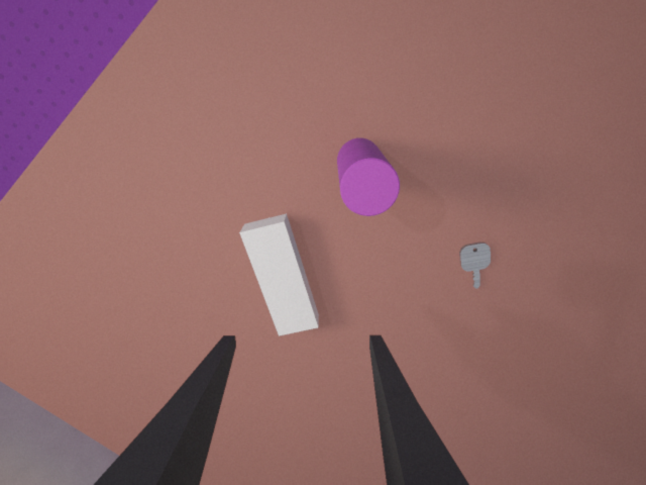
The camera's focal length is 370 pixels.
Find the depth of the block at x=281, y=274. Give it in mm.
315 millimetres
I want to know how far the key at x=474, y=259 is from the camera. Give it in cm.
32.5 centimetres
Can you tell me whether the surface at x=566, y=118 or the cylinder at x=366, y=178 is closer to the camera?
the cylinder at x=366, y=178
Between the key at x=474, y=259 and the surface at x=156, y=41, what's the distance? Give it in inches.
12.0 inches
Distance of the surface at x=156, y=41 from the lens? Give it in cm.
26.3 centimetres
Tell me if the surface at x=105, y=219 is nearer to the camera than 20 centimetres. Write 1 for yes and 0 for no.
0
